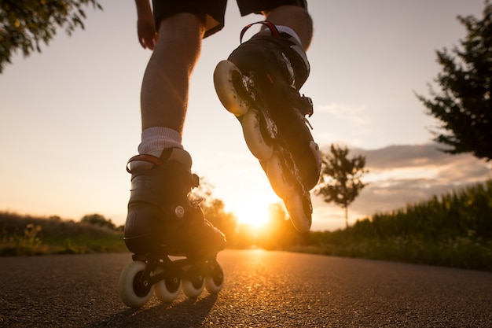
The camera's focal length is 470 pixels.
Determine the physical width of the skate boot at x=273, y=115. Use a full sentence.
Edge to edge, the skate boot at x=273, y=115 spans 117 mm.
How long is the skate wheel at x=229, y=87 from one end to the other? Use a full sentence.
Along its longest axis, the skate wheel at x=229, y=87 measures 82 mm.
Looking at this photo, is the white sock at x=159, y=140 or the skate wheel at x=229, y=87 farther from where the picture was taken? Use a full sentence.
Between the skate wheel at x=229, y=87 and the white sock at x=159, y=140, the one that lies farther from the camera is the white sock.
